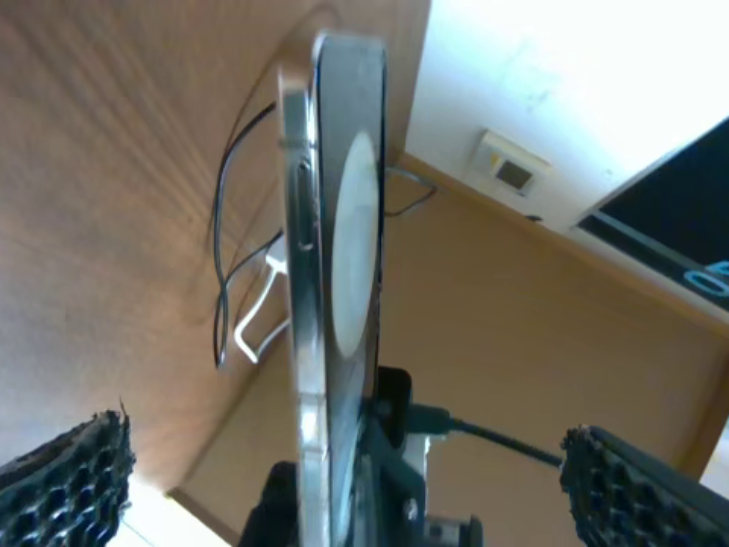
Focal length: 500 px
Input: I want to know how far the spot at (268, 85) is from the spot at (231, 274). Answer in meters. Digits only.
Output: 0.221
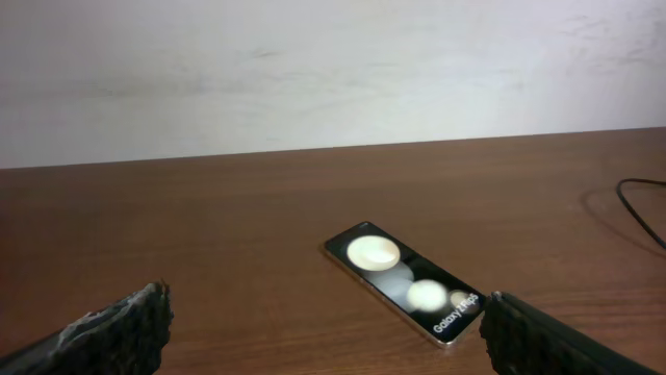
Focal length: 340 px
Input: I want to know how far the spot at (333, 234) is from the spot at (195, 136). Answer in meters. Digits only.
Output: 0.346
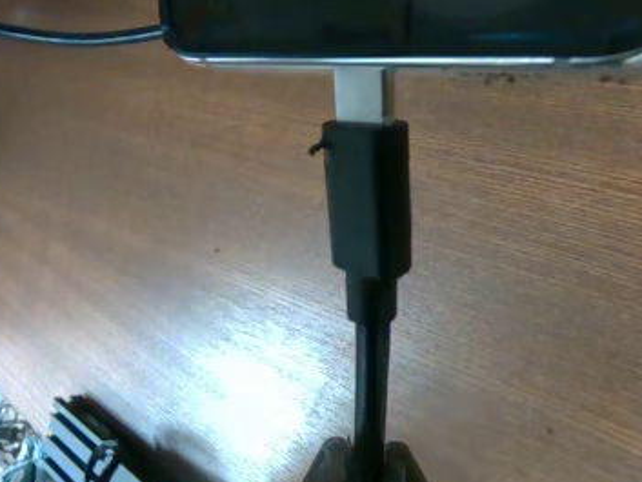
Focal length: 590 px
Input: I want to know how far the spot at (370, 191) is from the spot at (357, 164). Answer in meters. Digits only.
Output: 0.004
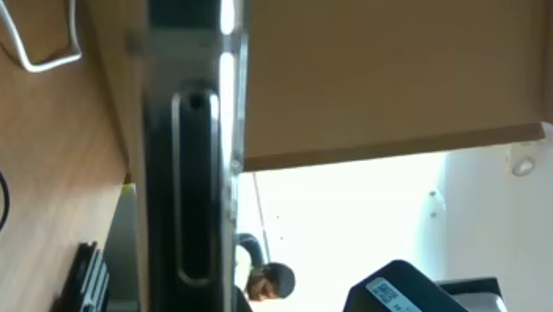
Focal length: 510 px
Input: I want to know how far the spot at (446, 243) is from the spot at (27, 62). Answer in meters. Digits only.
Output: 2.856
